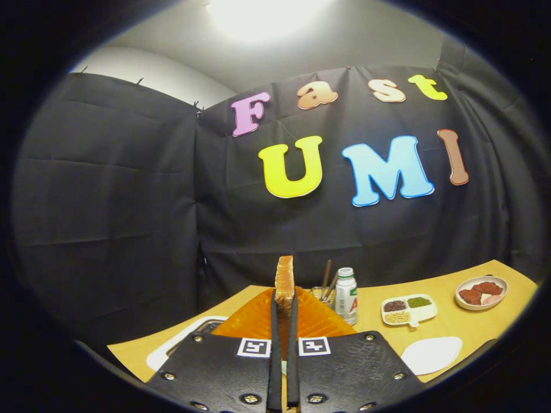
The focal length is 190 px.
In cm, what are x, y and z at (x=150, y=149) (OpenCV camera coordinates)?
(-64.6, -34.2, 77.0)

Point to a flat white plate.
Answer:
(431, 354)

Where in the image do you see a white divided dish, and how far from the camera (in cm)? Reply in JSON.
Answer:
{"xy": [409, 310], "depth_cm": 31.6}

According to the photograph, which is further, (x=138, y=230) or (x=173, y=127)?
(x=173, y=127)

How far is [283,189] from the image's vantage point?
791 millimetres

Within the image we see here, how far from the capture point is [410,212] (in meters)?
0.563

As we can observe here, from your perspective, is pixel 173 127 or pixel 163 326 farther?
pixel 173 127

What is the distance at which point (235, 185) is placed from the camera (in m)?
0.897

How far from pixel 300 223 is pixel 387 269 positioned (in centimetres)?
40.9

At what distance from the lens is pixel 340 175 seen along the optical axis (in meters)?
0.699

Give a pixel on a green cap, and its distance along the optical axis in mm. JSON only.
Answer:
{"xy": [346, 272], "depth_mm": 371}

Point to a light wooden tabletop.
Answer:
(447, 327)

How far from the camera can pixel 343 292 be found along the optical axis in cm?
36.2

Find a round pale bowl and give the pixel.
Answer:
[481, 292]

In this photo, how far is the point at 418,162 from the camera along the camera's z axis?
1.799 ft

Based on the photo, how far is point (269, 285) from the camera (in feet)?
2.544

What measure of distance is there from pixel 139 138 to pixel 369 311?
1242 millimetres

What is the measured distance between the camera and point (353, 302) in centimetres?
35.3

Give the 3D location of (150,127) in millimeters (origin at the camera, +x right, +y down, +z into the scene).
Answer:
(-680, -495, 754)

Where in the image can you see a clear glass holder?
(322,293)

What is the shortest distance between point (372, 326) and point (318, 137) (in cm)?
81.2

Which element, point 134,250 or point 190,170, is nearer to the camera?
point 134,250

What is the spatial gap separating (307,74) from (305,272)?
1.208 meters
